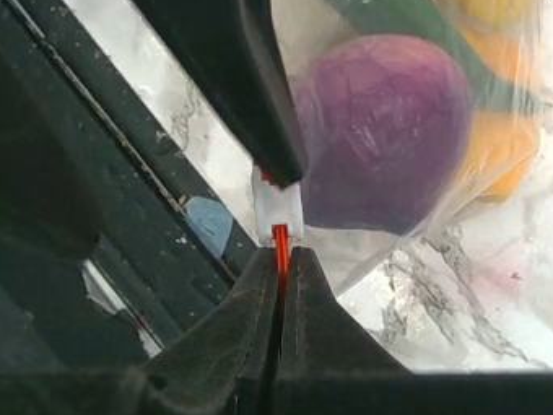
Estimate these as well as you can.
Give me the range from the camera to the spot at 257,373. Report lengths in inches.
Looks like 3.1 inches.
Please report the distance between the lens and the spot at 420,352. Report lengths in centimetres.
Around 36.5 centimetres.
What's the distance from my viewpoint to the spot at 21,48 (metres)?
0.403 metres from the camera.
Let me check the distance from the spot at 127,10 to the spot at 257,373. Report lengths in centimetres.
It's about 34.1 centimetres.
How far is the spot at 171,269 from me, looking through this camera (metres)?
The camera is 0.399 metres from the spot at 171,269.
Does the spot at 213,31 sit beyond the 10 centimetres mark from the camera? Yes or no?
No.
